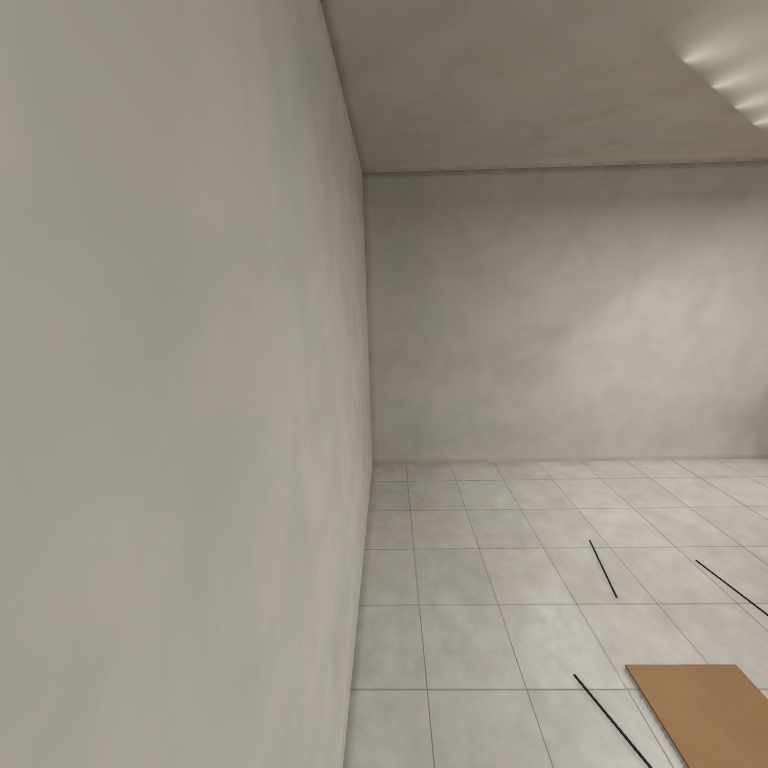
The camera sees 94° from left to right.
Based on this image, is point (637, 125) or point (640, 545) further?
point (640, 545)

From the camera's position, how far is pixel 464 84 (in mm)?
1708

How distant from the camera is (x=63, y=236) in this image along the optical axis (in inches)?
9.23

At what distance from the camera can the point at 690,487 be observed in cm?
315.7

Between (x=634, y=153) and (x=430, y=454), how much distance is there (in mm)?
3002

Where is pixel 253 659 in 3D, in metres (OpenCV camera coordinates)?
(-0.195, 0.411, 0.533)

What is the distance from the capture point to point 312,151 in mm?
1020

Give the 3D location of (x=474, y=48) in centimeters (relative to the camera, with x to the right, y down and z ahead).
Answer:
(36.7, -136.1, 144.9)

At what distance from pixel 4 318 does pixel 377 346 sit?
320.5cm

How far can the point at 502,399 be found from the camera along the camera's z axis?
3.503 m

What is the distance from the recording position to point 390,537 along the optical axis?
2620 millimetres

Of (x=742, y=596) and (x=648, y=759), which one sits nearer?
(x=648, y=759)

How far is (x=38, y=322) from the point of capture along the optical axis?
217 millimetres

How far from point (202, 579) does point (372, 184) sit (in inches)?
127.68

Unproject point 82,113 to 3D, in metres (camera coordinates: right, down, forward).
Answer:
(-0.212, -0.190, 0.251)

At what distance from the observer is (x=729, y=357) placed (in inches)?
132.29

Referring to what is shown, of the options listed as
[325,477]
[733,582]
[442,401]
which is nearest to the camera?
[325,477]

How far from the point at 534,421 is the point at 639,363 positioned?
1.098 metres

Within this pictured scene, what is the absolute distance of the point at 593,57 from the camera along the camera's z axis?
1.526 metres

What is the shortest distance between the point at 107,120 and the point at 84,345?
0.176 meters

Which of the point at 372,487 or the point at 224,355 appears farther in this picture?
the point at 372,487

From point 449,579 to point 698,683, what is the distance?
1.193 metres

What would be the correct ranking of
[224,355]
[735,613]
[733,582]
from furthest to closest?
[733,582] > [735,613] > [224,355]
